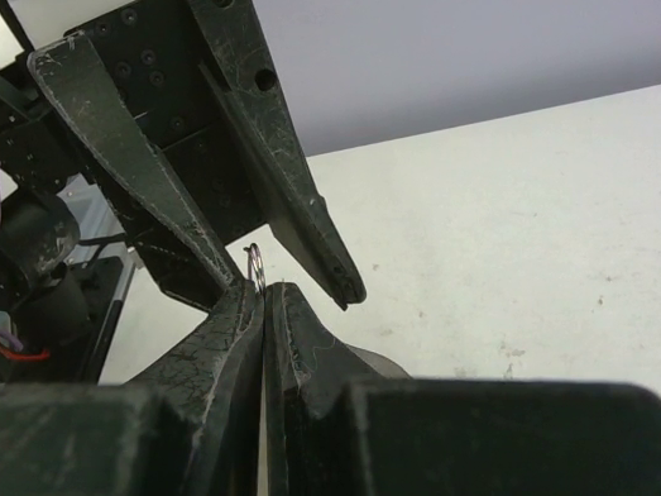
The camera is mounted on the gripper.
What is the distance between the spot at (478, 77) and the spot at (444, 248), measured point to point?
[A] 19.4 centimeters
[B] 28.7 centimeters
B
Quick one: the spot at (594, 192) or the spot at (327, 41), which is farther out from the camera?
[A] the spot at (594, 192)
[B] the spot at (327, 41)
B
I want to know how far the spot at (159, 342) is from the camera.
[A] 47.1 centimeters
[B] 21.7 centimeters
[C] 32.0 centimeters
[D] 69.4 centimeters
A
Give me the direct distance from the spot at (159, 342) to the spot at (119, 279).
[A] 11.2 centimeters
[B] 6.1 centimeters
A
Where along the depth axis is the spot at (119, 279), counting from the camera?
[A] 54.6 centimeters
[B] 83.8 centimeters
A
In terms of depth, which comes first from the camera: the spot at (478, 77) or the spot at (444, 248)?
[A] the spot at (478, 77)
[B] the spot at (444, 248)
B
